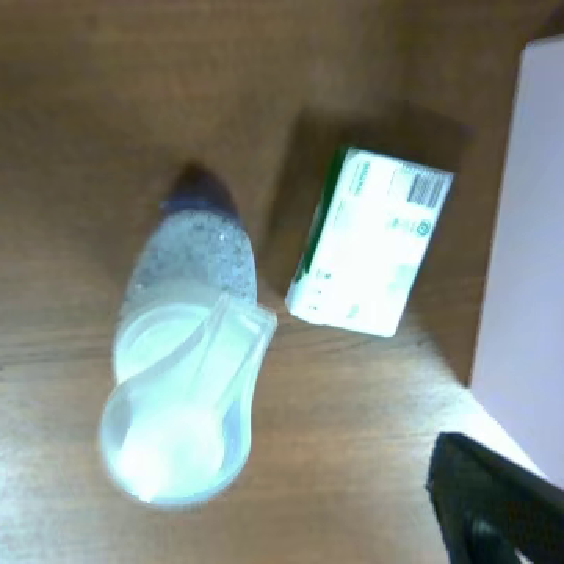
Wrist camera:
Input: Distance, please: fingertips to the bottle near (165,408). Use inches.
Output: 1.1 inches
